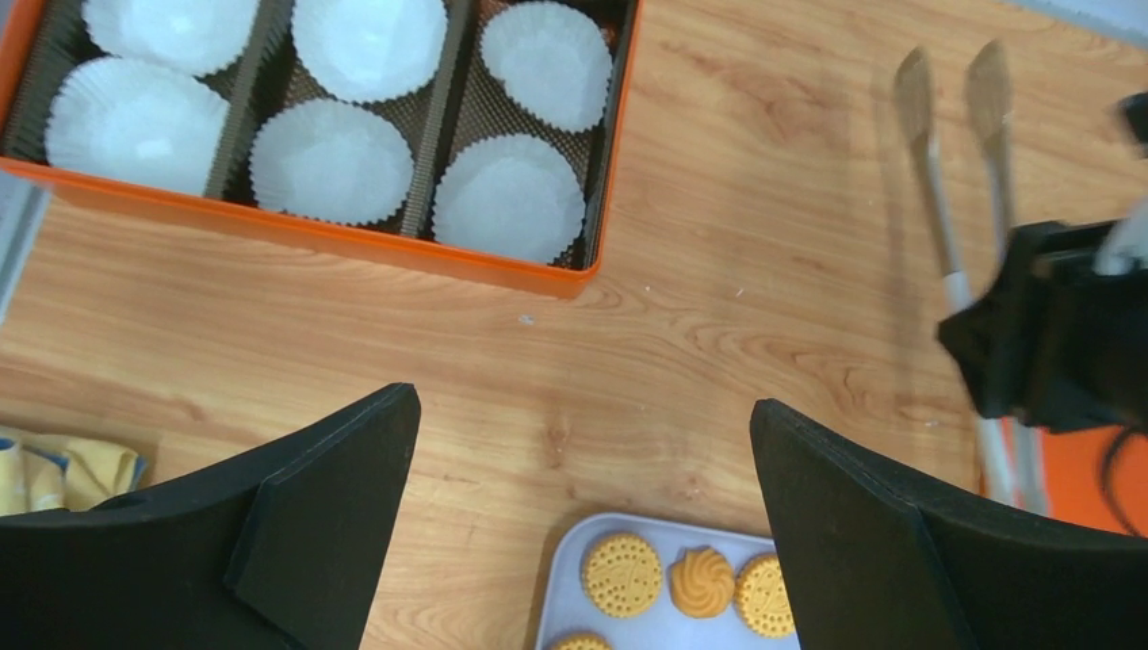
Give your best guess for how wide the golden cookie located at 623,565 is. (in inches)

1.9 in

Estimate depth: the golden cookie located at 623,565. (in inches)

13.6 in

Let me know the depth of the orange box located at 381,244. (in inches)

12.5 in

